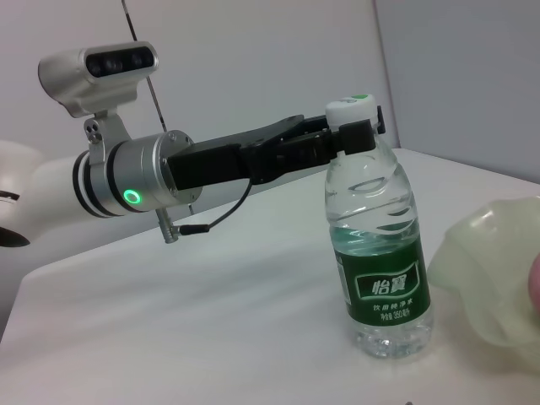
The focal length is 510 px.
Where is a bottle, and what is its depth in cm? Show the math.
Pixel: (372, 217)
Opposite edges: (349, 97), (399, 357)
Size in the image = sqrt((399 - 349)^2 + (357 - 97)^2) = 265 px
True size: about 17.7 cm
Depth = focal length * true size / size in the image = 510 * 17.7 / 265 = 34.1 cm
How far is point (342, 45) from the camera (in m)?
0.766
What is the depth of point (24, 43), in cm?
64.6
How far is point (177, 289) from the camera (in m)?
0.528
